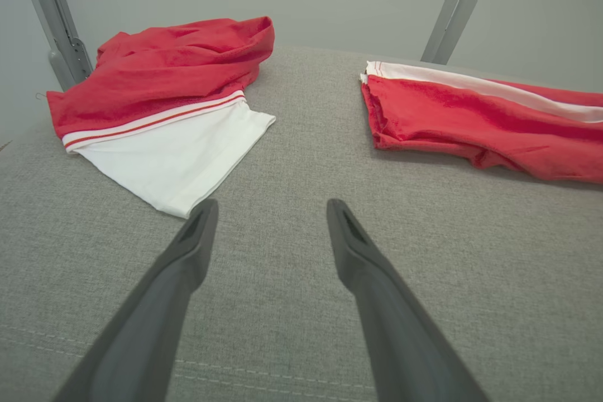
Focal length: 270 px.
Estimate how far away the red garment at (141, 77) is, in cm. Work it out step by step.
True size ≈ 22.3 cm
Edge pixels: (50, 106), (273, 37)
Size in pixels = sqrt((273 - 50)^2 + (106 - 37)^2) = 233 px
Distance = focal length * true size / size in pixels = 270 * 22.3 / 233 = 25.8 cm
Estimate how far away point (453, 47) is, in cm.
69.3
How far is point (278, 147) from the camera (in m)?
0.24
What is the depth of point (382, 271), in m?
0.07
